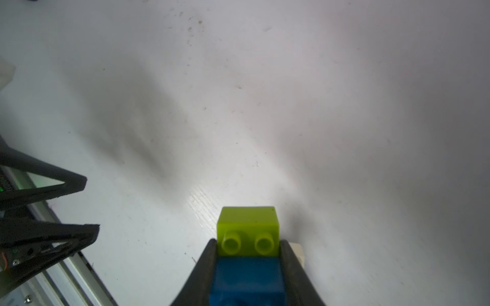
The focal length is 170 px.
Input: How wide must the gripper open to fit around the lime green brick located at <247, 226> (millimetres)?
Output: ~31 mm.
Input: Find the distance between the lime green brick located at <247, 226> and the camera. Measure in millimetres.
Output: ~85 mm.
